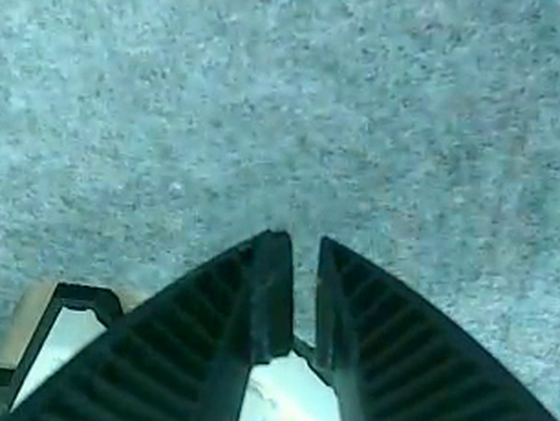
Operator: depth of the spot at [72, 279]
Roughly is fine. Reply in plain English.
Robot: I'd say 249 mm.
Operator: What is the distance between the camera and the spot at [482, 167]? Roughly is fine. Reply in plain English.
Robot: I'd estimate 191 mm.
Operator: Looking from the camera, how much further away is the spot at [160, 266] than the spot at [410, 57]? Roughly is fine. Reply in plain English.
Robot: Close to 65 mm.
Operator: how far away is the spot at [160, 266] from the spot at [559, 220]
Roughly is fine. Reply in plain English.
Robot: It's about 110 mm.
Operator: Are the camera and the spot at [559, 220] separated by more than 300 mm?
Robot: no
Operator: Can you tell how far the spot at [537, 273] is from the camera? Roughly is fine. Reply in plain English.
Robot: 212 mm from the camera.
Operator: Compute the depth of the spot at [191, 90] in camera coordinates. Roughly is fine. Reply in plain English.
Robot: Estimated at 191 mm.
